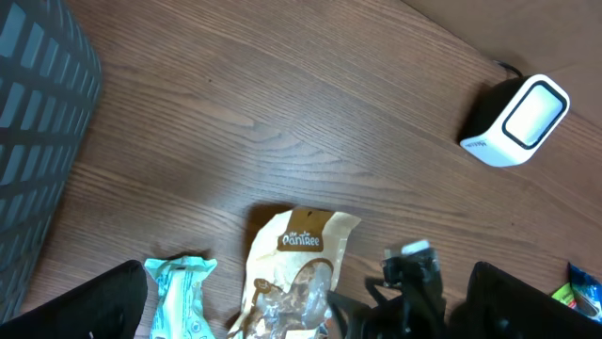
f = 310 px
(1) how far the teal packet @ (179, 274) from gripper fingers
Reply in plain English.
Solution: approx 294 mm
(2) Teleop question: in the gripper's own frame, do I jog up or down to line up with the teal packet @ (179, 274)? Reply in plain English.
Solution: You'd move down.
